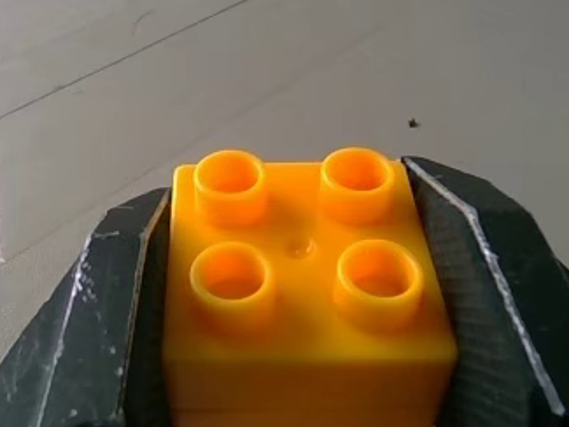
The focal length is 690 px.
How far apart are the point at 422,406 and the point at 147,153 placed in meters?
0.092

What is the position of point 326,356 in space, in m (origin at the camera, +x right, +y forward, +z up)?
(0.004, 0.074, -0.015)

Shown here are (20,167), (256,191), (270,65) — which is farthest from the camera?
(270,65)

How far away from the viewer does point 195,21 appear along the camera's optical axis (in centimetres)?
19.5

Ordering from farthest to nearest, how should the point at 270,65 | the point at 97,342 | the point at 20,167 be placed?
the point at 270,65
the point at 20,167
the point at 97,342

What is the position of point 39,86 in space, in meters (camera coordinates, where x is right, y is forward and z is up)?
(-0.062, 0.168, 0.032)

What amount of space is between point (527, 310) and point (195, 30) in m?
0.147

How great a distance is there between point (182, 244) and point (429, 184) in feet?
0.104

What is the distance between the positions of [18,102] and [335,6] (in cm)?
9.8

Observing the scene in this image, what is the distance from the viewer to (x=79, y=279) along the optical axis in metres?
0.071

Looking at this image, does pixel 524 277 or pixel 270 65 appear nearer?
pixel 524 277

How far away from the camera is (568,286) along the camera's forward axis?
0.069 m

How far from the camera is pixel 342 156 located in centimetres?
9.1

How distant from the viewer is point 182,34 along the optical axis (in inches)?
7.48

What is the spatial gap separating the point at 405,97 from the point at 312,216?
0.093m

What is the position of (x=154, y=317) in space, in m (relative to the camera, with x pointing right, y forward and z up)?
(-0.014, 0.074, -0.011)

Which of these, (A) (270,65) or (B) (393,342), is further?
(A) (270,65)

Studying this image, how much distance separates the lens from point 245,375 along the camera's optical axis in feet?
0.247

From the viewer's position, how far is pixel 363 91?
0.174 meters

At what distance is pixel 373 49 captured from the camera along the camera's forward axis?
0.189m

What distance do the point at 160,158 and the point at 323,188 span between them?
0.071m

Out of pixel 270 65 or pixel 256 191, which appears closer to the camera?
pixel 256 191

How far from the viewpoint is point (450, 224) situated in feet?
0.265
